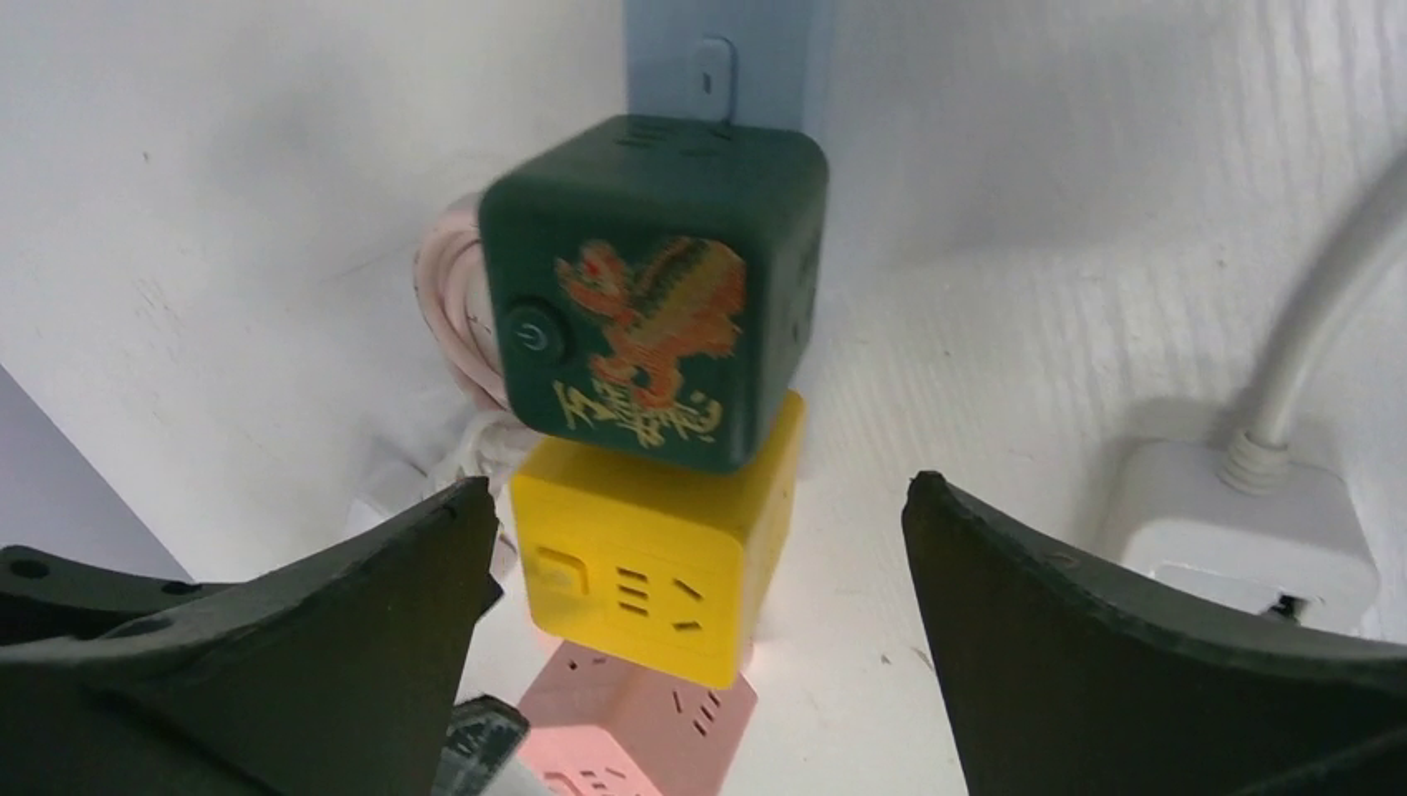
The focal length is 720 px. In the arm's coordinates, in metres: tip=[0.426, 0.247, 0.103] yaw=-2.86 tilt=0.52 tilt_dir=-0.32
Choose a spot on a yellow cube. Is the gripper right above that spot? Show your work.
Yellow cube: at (652, 539)
Where the gripper would land: (817, 319)
Error right in the image ≈ -0.009 m
Error up in the image ≈ -0.017 m
Image right, in the arm's axes = (cos(yaw), sin(yaw)) = (cos(-2.86), sin(-2.86)) = (-0.961, -0.278)
Image up, in the arm's axes = (-sin(yaw), cos(yaw)) = (0.278, -0.961)
Move = error right × image right + error up × image up = -0.009 × (-0.961, -0.278) + (-0.017) × (0.278, -0.961) = (0.004, 0.019) m
New position = tip + move = (0.426, 0.247) + (0.004, 0.019) = (0.430, 0.266) m
Distance to move = √(0.004² + 0.019²) = 0.019 m
Lined up (within 0.02 m)? 0.019 < 0.02, so yes
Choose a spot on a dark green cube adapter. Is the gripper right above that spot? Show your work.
Dark green cube adapter: at (652, 224)
Where the gripper would land: (817, 319)
Error right in the image ≈ -0.005 m
Error up in the image ≈ 0.057 m
Image right, in the arm's axes = (cos(yaw), sin(yaw)) = (cos(-2.86), sin(-2.86)) = (-0.961, -0.278)
Image up, in the arm's axes = (-sin(yaw), cos(yaw)) = (0.278, -0.961)
Move = error right × image right + error up × image up = -0.005 × (-0.961, -0.278) + 0.057 × (0.278, -0.961) = (0.021, -0.053) m
New position = tip + move = (0.426, 0.247) + (0.021, -0.053) = (0.447, 0.194) m
Distance to move = √(0.021² + (-0.053)²) = 0.057 m
Lined up (within 0.02 m)? 0.057 ≥ 0.02, so no
